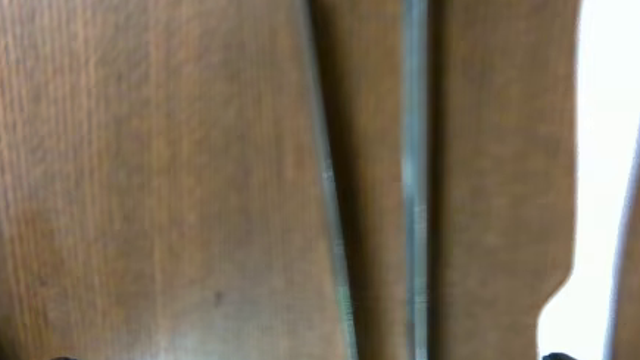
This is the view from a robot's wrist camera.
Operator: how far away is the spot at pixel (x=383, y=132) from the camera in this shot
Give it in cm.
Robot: 15.3 centimetres
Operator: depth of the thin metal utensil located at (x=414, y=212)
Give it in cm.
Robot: 15.8 centimetres
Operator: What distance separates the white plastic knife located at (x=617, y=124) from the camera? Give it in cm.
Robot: 14.9 centimetres
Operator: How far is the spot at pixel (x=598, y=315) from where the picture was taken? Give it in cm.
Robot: 16.2 centimetres
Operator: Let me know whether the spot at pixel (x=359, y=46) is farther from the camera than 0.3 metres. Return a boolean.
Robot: False
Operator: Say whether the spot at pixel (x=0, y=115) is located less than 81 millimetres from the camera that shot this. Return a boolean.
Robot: False
